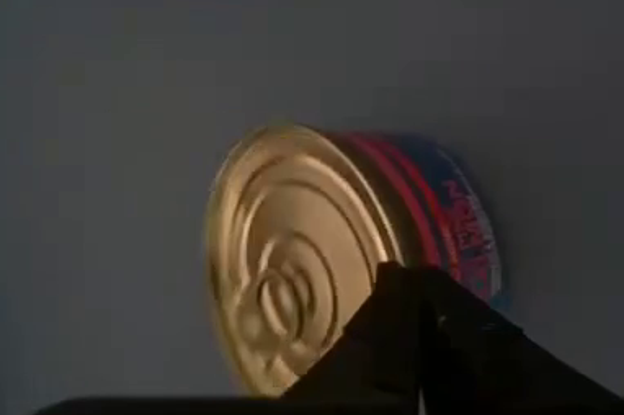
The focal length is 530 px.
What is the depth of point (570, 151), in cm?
17.1
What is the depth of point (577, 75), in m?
0.169
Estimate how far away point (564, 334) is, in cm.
17.8
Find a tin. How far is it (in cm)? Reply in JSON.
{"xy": [334, 203], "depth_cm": 13.1}
